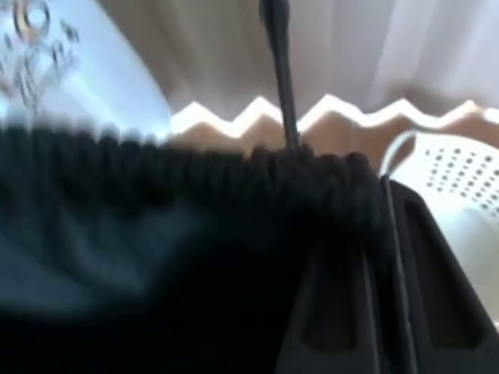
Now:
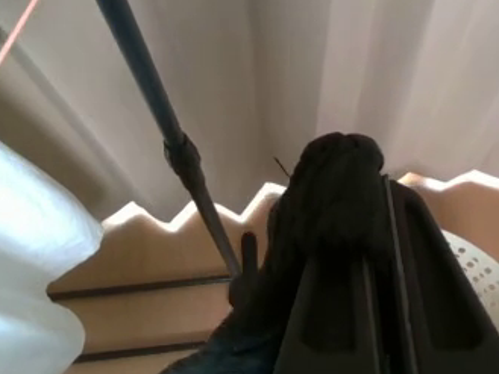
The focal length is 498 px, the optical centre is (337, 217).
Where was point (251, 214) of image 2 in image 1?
[310, 125]
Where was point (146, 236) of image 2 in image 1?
[208, 137]
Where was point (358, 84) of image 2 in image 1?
out of view
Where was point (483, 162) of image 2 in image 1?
out of view
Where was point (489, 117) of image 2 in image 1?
out of view
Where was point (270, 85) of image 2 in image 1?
out of view
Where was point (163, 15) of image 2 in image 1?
out of view
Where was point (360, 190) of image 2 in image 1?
on the gripper
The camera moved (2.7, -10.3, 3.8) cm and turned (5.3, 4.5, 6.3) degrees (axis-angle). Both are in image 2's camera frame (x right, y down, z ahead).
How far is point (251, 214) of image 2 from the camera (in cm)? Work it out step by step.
Match in image 1: (310, 125)
Lens distortion: small
Without the rotation = (310, 125) rotated by (-5.3, -4.5, -6.3) degrees = (264, 177)
Shift in y = 177 − 214 = -37 px
Pixels from centre = 177 − 217 = -40 px
Depth = (focal length × move down − pixels from centre × move ahead) / shift = (498 × (-10.3) − (-40) × 3.8) / (-37) = (-5129.4 − (-152)) / (-37) = -4977.4 / (-37) = 134.5 cm
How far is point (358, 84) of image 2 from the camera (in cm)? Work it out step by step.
Match in image 1: out of view, so can't triangulate
Estimated depth ≈ 92.5 cm
